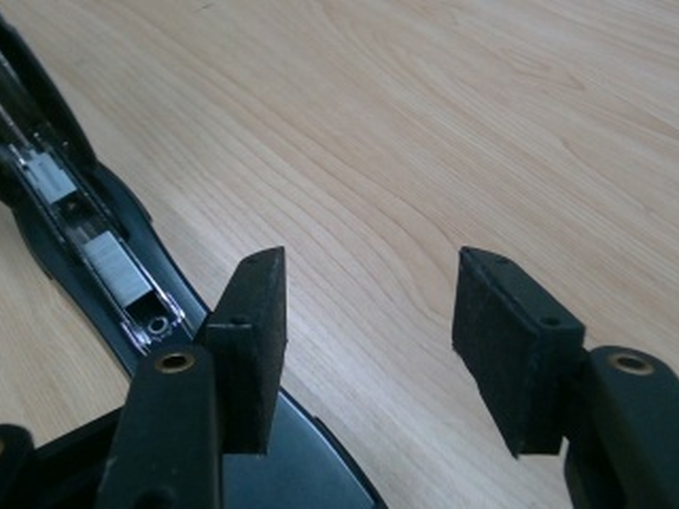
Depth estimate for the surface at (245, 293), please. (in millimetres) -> 84
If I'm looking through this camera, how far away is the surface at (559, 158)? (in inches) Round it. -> 10
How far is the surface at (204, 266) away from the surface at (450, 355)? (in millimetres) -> 119
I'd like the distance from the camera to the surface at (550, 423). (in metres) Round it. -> 0.07
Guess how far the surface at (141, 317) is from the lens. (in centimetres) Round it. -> 16
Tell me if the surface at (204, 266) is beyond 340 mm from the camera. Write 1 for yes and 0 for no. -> 0
